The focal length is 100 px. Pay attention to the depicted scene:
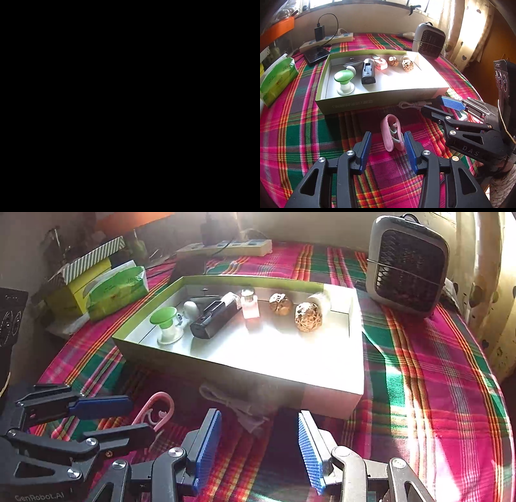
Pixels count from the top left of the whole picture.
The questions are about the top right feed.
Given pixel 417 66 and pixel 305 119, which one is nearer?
pixel 305 119

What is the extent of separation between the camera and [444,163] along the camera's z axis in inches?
2.50

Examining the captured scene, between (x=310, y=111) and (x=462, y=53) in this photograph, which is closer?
(x=310, y=111)

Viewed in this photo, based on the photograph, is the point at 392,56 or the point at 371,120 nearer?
the point at 371,120

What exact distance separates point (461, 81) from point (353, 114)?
389mm

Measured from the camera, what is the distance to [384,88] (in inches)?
7.27

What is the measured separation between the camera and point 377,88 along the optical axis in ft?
0.594

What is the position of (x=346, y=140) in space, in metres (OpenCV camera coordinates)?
(-0.057, 0.043, 0.121)

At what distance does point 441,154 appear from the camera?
13.0cm

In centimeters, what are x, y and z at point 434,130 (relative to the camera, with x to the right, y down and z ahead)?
(8.2, 3.7, 15.5)

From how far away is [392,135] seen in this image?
128 mm

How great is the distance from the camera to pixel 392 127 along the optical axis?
5.42 inches

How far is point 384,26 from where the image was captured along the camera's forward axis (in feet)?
1.389

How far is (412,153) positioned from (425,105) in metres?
0.082

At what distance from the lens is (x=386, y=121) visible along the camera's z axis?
5.13 inches

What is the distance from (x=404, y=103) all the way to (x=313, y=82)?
0.658 feet

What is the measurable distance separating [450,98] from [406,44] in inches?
14.37
